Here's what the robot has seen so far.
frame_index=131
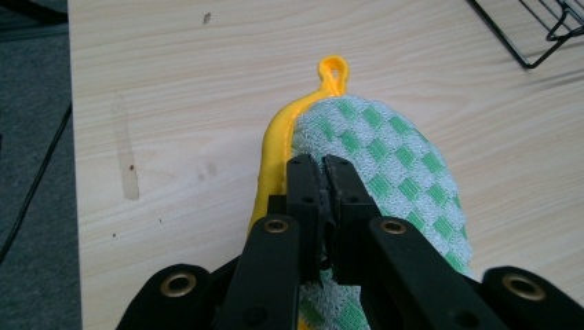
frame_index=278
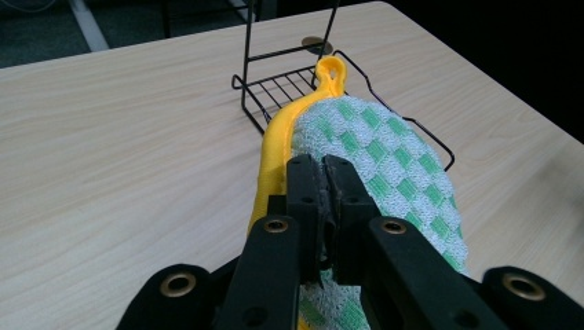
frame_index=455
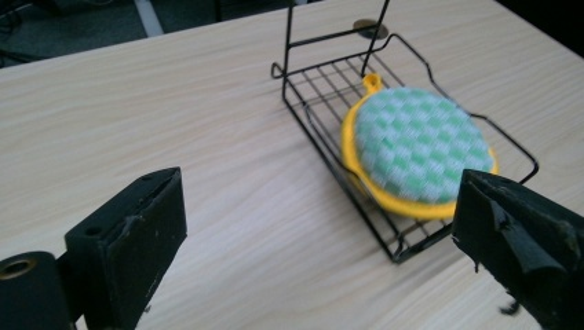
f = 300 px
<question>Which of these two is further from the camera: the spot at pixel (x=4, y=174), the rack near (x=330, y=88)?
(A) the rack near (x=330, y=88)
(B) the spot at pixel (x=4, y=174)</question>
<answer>A</answer>
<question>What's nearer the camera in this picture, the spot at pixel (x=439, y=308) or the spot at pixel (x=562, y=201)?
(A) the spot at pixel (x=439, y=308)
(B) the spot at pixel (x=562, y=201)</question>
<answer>A</answer>
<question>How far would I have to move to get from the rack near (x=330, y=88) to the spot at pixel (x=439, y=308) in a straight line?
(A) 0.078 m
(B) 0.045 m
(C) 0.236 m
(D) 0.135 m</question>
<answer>C</answer>
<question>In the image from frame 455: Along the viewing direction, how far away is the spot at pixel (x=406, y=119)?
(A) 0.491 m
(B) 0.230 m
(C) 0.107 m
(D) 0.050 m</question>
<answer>B</answer>
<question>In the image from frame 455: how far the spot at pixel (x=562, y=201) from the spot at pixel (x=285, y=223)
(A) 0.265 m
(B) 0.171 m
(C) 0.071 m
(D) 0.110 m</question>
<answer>A</answer>
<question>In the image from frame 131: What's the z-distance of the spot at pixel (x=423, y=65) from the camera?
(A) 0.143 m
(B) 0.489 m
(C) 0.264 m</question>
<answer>C</answer>
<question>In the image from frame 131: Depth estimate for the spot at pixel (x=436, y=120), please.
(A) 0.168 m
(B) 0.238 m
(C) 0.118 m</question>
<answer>B</answer>
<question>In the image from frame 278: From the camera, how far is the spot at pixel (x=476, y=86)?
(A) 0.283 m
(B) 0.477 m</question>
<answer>B</answer>
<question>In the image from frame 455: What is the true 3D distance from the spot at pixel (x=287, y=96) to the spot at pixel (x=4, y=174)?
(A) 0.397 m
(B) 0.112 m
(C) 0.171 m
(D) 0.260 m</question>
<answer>D</answer>
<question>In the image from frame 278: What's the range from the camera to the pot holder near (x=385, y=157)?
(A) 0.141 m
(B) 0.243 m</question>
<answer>A</answer>
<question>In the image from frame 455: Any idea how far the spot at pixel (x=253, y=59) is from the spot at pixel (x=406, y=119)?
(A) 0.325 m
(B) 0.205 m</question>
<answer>B</answer>
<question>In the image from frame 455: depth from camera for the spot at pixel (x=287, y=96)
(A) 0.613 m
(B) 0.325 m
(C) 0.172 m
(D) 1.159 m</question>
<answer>B</answer>
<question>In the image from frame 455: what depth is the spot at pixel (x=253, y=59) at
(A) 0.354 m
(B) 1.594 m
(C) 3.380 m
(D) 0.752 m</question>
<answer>A</answer>
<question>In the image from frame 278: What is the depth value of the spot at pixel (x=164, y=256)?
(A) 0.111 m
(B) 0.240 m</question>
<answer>B</answer>
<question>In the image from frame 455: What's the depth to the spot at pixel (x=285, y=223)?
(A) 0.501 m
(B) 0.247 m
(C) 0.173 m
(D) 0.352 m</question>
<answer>B</answer>
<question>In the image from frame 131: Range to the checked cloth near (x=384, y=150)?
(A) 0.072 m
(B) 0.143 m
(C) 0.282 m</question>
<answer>B</answer>
